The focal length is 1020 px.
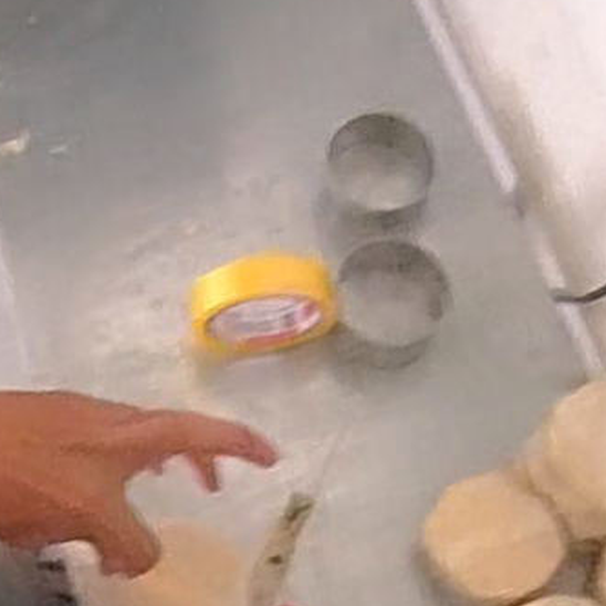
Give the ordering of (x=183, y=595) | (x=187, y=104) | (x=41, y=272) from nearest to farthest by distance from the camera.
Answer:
1. (x=183, y=595)
2. (x=41, y=272)
3. (x=187, y=104)

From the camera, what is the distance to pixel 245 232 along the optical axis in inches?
30.06

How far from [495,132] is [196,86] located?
0.810ft

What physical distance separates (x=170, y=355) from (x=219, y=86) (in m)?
0.24

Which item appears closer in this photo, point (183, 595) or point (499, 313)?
point (183, 595)

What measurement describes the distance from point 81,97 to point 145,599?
41.0 cm

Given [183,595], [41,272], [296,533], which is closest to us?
[183,595]

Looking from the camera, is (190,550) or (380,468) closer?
(190,550)

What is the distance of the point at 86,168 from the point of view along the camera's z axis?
780mm

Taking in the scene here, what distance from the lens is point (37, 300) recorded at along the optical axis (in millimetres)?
721

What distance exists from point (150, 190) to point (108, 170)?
37 mm

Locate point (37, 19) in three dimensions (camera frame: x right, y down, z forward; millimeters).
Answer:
(-221, -236, 831)

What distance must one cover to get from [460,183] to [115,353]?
307 millimetres

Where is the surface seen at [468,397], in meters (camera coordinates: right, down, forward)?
(0.114, 0.065, 0.707)

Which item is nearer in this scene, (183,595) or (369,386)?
(183,595)

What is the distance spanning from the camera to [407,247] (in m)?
0.73

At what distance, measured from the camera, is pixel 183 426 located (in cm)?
48.5

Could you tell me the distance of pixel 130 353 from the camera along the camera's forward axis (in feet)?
2.36

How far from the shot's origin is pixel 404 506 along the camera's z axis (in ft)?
2.25

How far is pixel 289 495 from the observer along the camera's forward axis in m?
0.68

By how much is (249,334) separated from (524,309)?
0.20 meters

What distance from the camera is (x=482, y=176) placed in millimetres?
812

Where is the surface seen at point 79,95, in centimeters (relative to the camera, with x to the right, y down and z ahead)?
(-18.1, -16.7, 81.1)
